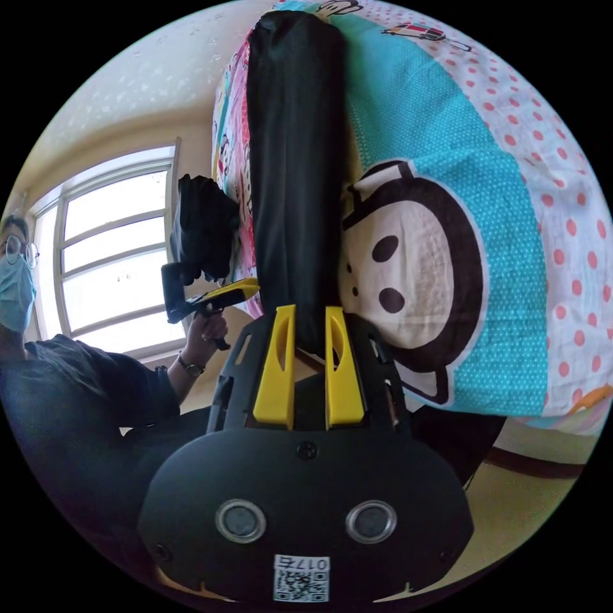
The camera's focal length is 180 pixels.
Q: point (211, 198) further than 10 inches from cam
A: Yes
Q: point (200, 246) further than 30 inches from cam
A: No
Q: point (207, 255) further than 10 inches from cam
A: Yes
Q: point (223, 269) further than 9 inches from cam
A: Yes
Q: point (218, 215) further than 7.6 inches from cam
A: Yes
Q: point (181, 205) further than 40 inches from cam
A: No
